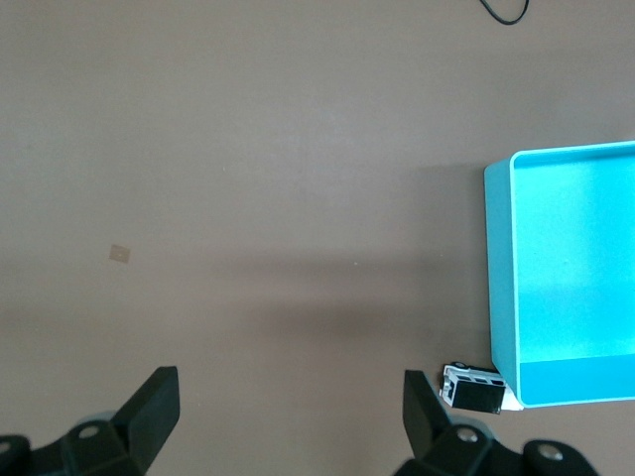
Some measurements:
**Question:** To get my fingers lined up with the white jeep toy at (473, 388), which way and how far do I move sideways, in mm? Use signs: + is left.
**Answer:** -226

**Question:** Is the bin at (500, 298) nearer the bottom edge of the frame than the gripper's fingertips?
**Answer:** no

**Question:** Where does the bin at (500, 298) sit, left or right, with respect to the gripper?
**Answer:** right

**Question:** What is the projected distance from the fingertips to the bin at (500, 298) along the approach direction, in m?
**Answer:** 0.340

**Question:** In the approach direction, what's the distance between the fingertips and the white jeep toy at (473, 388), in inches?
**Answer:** 13.4

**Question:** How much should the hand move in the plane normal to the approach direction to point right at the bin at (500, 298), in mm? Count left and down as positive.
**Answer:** (-255, 60)

